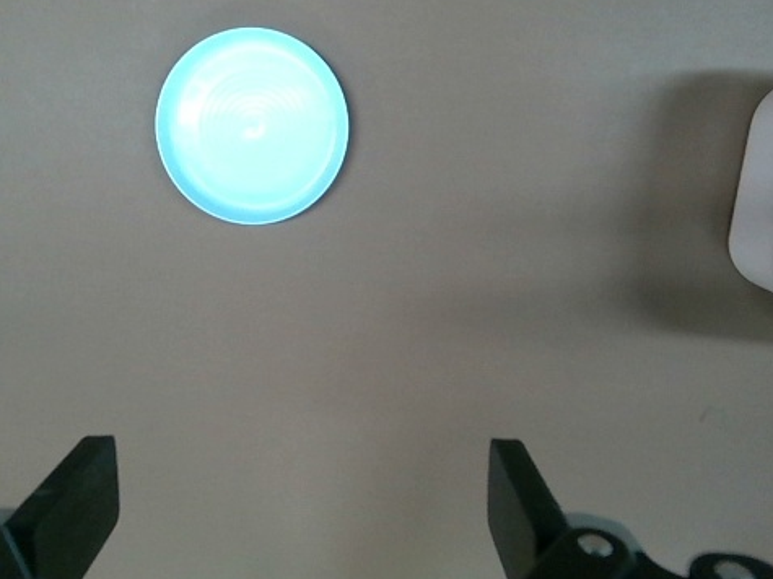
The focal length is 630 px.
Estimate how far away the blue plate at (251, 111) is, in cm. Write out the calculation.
Real size ~ 18.5 cm
Opposite edges: (252, 28), (252, 223)
Size in pixels = 223 - 28 = 195 px
Depth = focal length * real size / size in pixels = 630 * 18.5 / 195 = 59.8 cm
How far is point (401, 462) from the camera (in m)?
0.659
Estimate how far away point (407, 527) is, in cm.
66.9
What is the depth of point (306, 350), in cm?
64.6
